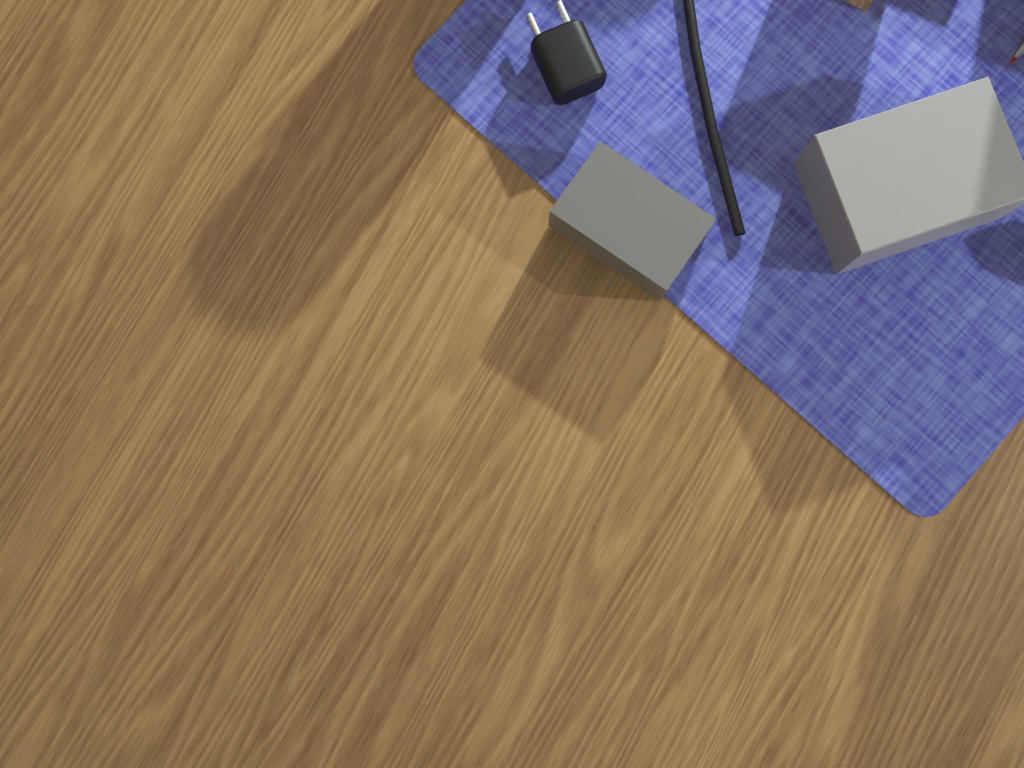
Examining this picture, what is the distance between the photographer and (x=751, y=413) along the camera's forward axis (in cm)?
68.1

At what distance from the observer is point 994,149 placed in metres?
0.65

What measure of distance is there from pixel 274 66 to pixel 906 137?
0.36m

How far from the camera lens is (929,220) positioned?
0.64 meters

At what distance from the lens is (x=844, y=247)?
2.170 ft

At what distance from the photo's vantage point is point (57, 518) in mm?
673

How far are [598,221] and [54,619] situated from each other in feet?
1.24

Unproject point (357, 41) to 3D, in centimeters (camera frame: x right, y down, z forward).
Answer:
(-9.2, -20.4, 70.9)

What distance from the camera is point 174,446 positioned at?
2.224 feet

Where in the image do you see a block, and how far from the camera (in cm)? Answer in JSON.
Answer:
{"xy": [630, 220], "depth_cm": 66.3}

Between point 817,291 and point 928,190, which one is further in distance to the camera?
point 817,291

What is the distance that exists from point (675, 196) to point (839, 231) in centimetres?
9.3

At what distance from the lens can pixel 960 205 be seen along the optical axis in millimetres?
644

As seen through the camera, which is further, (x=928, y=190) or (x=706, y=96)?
(x=706, y=96)

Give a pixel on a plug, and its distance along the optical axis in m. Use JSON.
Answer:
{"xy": [566, 59], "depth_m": 0.680}

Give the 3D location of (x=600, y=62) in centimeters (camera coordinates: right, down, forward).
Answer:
(5.1, -18.5, 68.4)

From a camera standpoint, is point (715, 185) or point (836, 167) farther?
point (715, 185)

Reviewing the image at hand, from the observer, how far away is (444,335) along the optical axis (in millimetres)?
686

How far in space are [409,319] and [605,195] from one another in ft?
0.43
